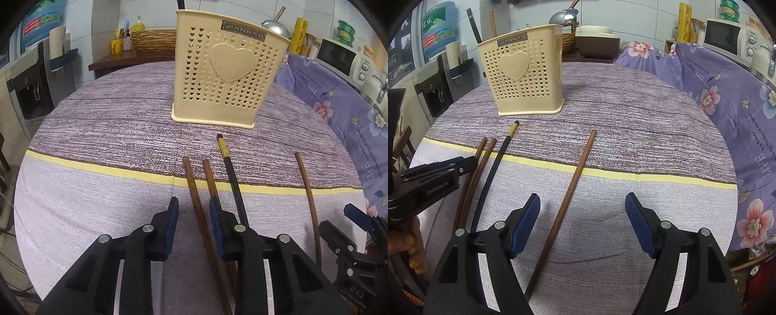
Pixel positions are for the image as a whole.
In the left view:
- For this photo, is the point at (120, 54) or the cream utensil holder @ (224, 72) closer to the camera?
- The cream utensil holder @ (224, 72)
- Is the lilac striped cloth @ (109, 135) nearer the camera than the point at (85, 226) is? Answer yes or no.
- No
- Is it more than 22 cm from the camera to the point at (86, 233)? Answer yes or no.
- No
